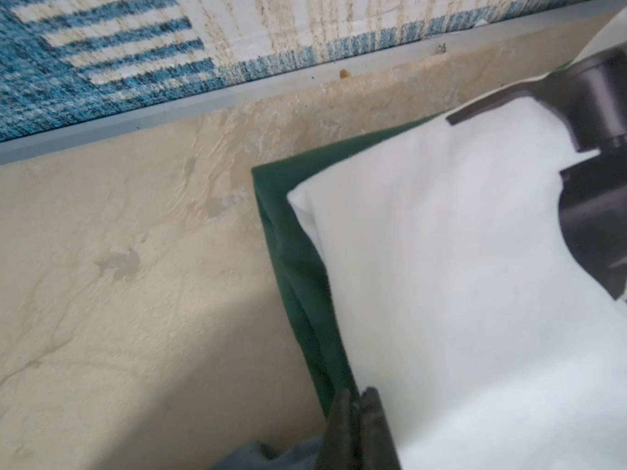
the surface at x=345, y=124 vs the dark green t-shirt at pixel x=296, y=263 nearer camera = dark green t-shirt at pixel x=296, y=263
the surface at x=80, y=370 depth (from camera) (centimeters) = 17.6
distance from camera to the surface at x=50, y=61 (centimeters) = 18.6
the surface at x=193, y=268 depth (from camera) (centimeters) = 17.8
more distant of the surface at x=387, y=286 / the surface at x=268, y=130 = surface at x=268, y=130
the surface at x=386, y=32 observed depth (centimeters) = 20.0
